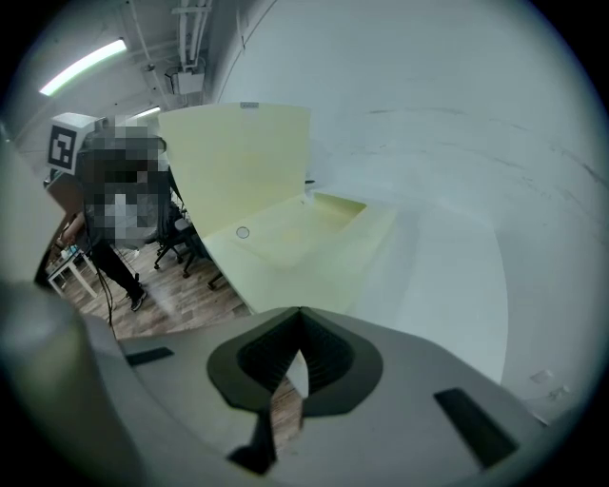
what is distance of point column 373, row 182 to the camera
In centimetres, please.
~55.3 cm
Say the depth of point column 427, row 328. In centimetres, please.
~13.0 cm
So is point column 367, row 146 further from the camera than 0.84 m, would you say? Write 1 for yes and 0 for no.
0
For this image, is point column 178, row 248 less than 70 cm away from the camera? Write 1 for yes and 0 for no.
0
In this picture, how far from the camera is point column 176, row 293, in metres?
~1.133 m
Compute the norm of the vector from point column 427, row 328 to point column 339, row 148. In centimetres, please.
~72.9 cm
